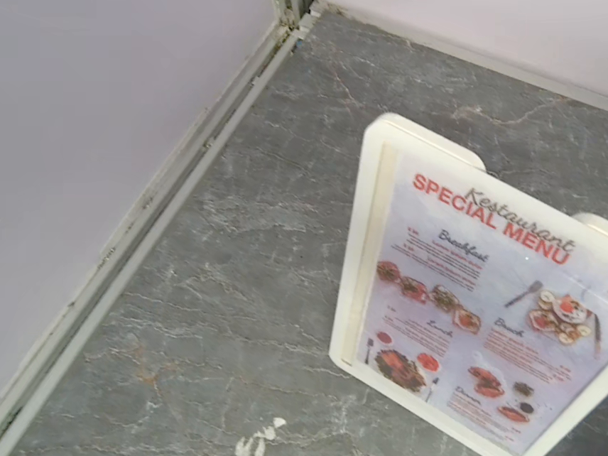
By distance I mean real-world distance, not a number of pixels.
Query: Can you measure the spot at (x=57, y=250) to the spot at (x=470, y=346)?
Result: 34.3 cm
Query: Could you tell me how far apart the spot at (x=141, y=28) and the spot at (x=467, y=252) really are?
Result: 35.0 cm
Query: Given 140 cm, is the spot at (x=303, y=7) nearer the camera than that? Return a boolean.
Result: True
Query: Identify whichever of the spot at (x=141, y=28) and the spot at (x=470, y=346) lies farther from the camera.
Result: The spot at (x=141, y=28)
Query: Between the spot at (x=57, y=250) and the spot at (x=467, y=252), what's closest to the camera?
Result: The spot at (x=467, y=252)
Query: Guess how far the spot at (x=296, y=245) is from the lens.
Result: 44.1 cm
